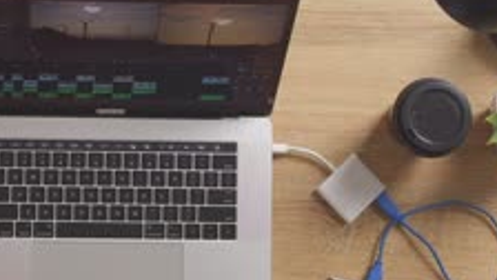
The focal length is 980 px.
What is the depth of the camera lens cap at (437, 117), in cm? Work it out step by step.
Opposite edges: (391, 117), (473, 117)
Actual size ≈ 8.8 cm
Size in the image = 473 - 391 = 82 px
Distance = focal length * actual size / size in the image = 980 * 8.8 / 82 = 105.2 cm
